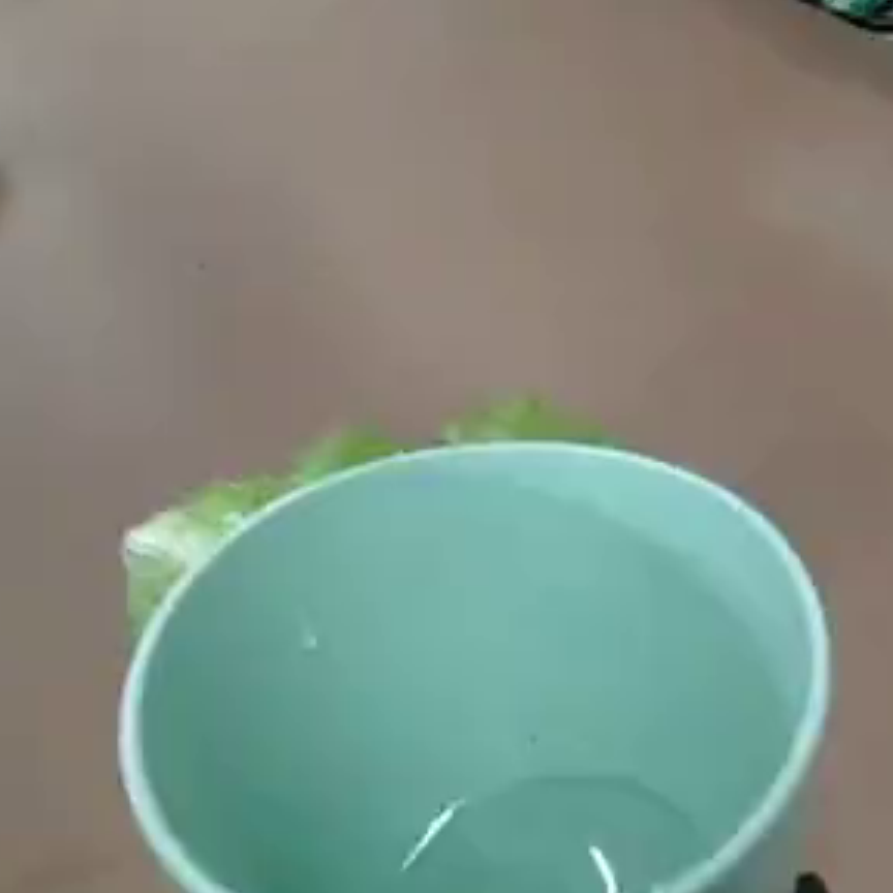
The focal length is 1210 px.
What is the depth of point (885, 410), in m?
0.39
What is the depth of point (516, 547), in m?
0.14
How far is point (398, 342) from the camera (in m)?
0.48
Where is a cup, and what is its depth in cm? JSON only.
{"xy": [475, 720], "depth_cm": 15.5}
